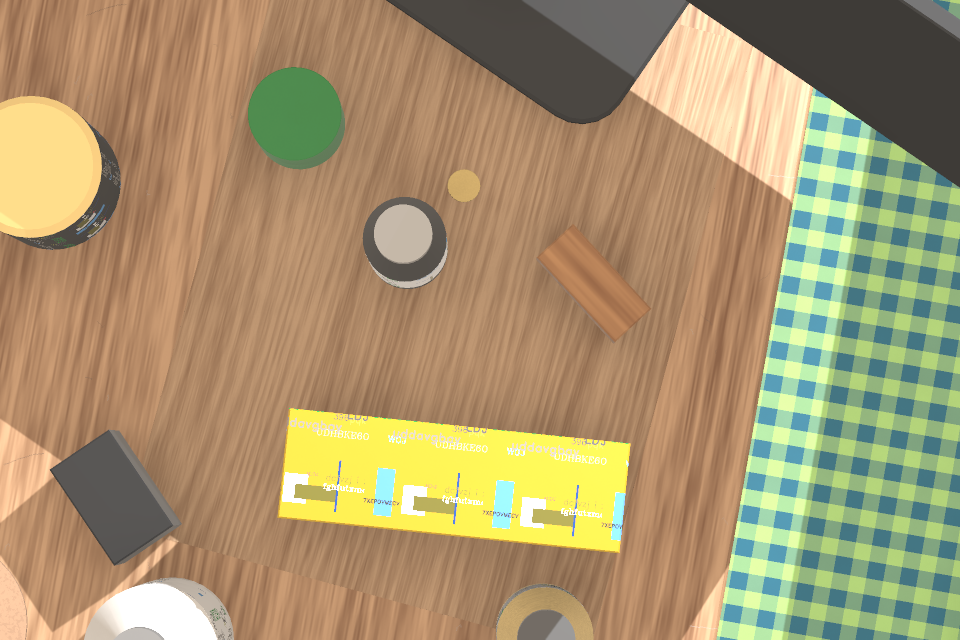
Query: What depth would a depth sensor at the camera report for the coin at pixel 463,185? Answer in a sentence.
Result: I'd say 6.5 ft.
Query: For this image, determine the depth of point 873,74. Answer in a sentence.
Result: It's about 5.7 ft away.
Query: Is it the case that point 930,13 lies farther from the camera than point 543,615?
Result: Nope.
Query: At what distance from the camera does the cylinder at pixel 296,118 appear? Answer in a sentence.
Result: The camera is 6.3 ft from the cylinder at pixel 296,118.
